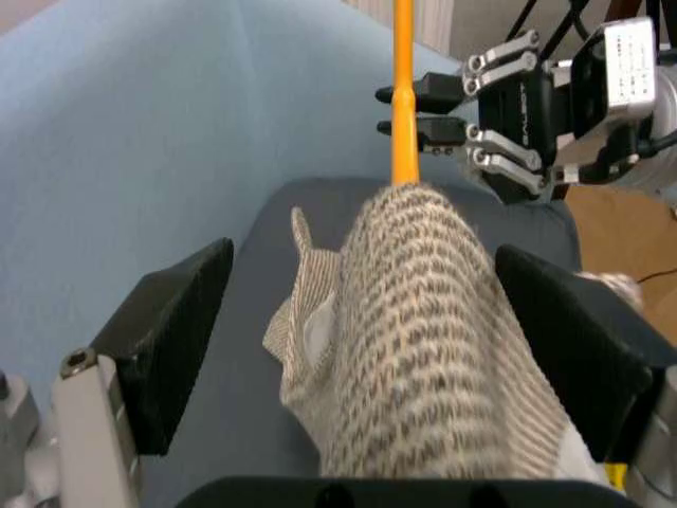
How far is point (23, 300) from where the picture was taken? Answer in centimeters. 36.0 cm.
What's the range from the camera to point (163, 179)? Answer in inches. 20.2 in.
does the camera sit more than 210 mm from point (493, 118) Yes.
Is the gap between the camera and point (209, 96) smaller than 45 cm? No.
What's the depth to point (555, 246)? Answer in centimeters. 59.2 cm.
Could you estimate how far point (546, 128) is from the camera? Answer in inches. 10.3 in.
